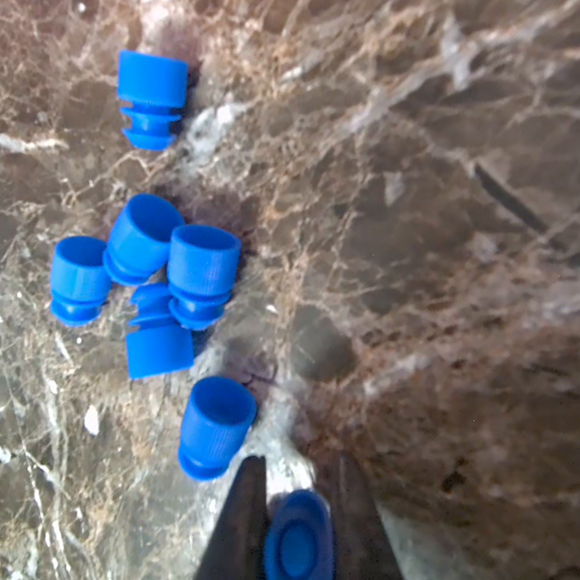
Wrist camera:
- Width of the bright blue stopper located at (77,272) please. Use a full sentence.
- Side to side, the width of the bright blue stopper located at (77,272) is about 1.5 cm.
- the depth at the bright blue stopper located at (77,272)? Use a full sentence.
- In camera coordinates, the bright blue stopper located at (77,272) has a depth of 11.0 cm.
